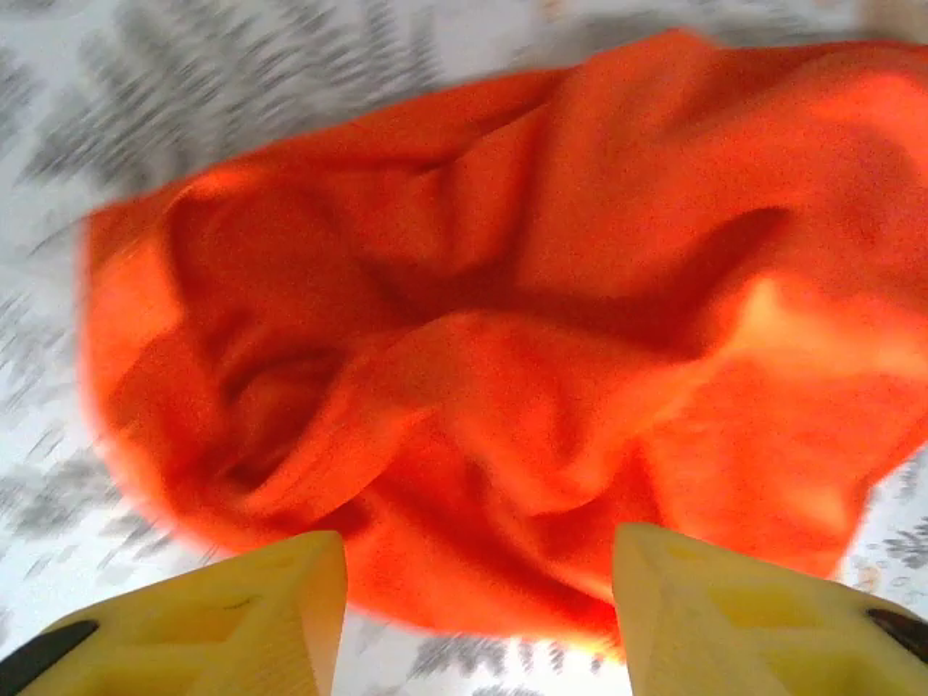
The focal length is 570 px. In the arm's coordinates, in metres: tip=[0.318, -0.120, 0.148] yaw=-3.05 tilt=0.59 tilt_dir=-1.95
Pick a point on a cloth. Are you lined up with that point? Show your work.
Cloth: pixel (471, 326)
Where the gripper would land: (389, 471)
Offset right in the picture ≈ 0.022 m
Offset up in the picture ≈ 0.047 m
Picture right, in the arm's axes = (cos(yaw), sin(yaw)) = (cos(-3.05), sin(-3.05)) = (-0.996, -0.091)
Picture up, in the arm's axes = (-sin(yaw), cos(yaw)) = (0.091, -0.996)
Move = offset right × picture right + offset up × picture up = 0.022 × (-0.996, -0.091) + 0.047 × (0.091, -0.996) = (-0.018, -0.049) m
New position = tip + move = (0.318, -0.120) + (-0.018, -0.049) = (0.300, -0.169) m
Distance to move = √((-0.018)² + (-0.049)²) = 0.052 m
Lined up (within 0.02 m)? 0.052 ≥ 0.02, so no
